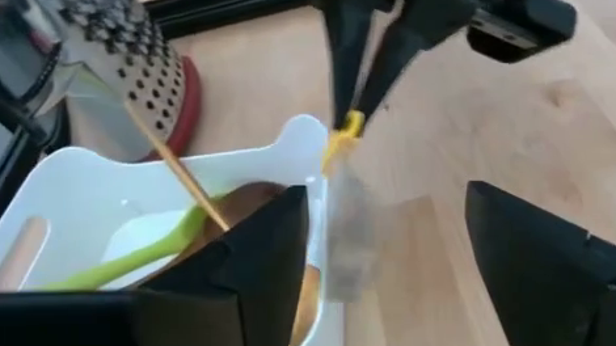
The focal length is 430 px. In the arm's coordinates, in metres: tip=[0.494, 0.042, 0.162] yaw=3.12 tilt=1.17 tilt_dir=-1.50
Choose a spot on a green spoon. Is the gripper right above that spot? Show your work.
Green spoon: at (112, 269)
Spot straight below the gripper: below the image
Error right in the image ≈ -0.162 m
Error up in the image ≈ 0.048 m
Image right, in the arm's axes = (cos(yaw), sin(yaw)) = (cos(3.12), sin(3.12)) = (-1.000, 0.022)
Image up, in the arm's axes = (-sin(yaw), cos(yaw)) = (-0.022, -1.000)
Move = error right × image right + error up × image up = -0.162 × (-1.000, 0.022) + 0.048 × (-0.022, -1.000) = (0.161, -0.052) m
New position = tip + move = (0.494, 0.042) + (0.161, -0.052) = (0.655, -0.010) m
Distance to move = √(0.161² + (-0.052)²) = 0.169 m
Lined up (within 0.02 m)? 0.169 ≥ 0.02, so no
